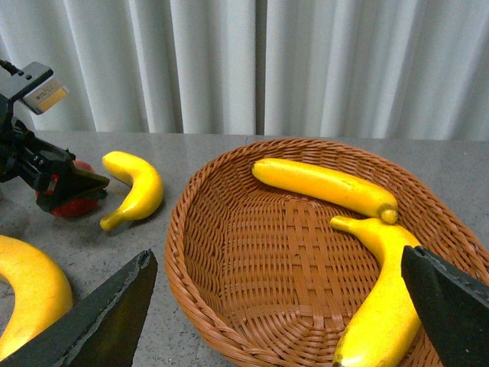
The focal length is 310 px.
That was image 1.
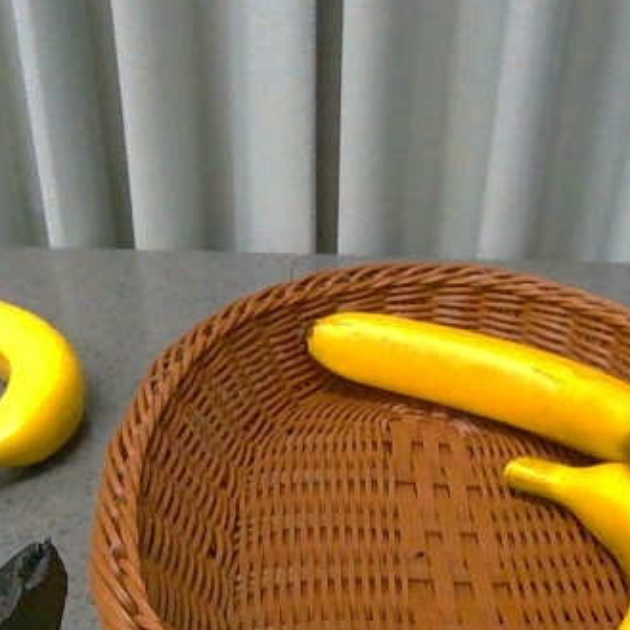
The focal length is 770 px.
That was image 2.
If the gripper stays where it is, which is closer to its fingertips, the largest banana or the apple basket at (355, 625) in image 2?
The apple basket

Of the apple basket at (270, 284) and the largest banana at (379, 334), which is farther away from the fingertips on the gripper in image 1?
The apple basket

